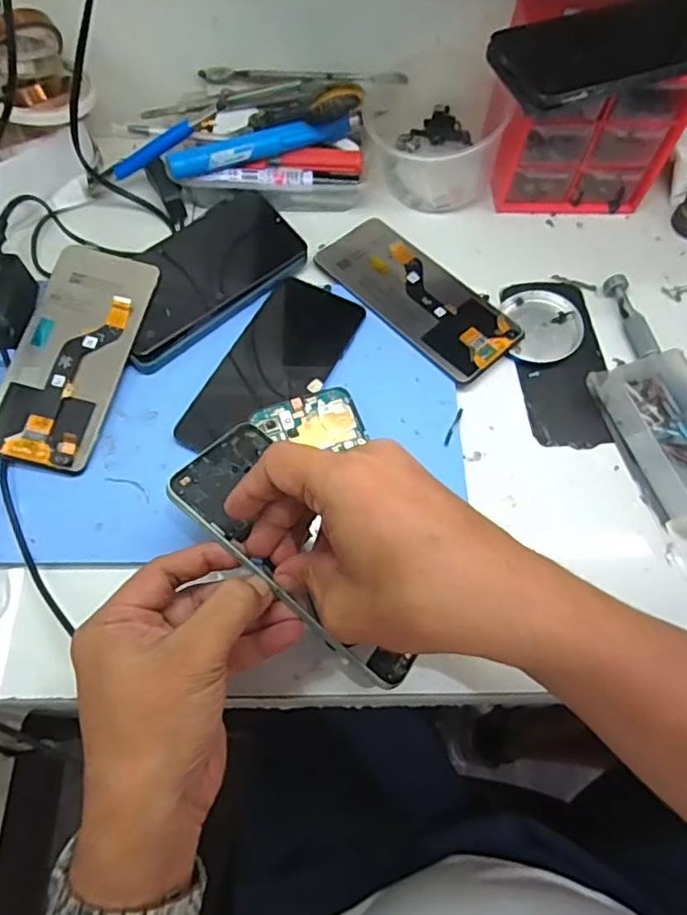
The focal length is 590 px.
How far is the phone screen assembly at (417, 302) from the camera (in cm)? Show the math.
Opposite edges: (344, 235), (496, 362)
Actual span across the view ≈ 15.4 cm
Span in the image = sqrt((496 - 344)^2 + (362 - 235)^2) = 198 px
Distance from the camera = focal length * actual span / span in the image = 590 * 15.4 / 198 = 45.9 cm
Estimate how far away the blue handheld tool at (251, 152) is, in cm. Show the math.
Opposite edges: (166, 169), (357, 121)
Actual span across the view ≈ 15.8 cm
Span in the image = sqrt((357 - 166)^2 + (169 - 121)^2) = 197 px
Distance from the camera = focal length * actual span / span in the image = 590 * 15.8 / 197 = 47.3 cm
